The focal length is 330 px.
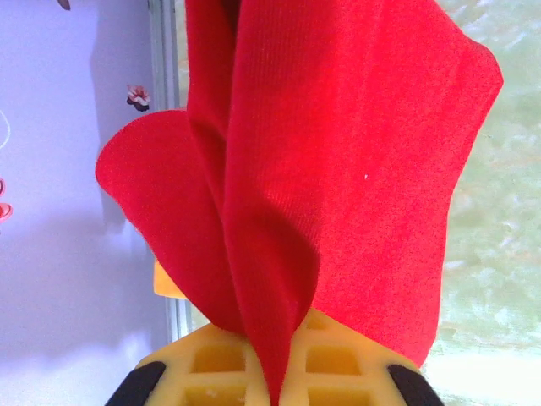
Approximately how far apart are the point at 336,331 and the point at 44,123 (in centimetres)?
37.7

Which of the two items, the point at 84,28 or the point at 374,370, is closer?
the point at 374,370

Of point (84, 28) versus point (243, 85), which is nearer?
point (243, 85)

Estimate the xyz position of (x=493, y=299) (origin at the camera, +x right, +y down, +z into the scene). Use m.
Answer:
(0.207, 0.090, 0.305)

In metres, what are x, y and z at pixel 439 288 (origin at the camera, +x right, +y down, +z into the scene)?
(0.112, 0.057, 0.219)

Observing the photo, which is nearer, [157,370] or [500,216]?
[157,370]

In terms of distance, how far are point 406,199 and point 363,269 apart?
49 mm

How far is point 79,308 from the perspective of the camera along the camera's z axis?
36.6cm

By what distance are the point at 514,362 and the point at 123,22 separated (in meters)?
0.588

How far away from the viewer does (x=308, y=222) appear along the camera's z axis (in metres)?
0.068

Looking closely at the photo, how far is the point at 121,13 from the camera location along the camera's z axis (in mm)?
437

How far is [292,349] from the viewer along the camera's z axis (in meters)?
0.068

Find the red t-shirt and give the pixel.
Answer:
[338, 169]

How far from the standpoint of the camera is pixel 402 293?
205mm

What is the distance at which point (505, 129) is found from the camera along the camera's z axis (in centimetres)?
30.0

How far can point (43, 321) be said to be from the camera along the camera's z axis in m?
0.328

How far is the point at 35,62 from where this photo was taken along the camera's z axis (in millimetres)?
332

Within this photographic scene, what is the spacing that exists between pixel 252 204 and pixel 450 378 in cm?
35.6
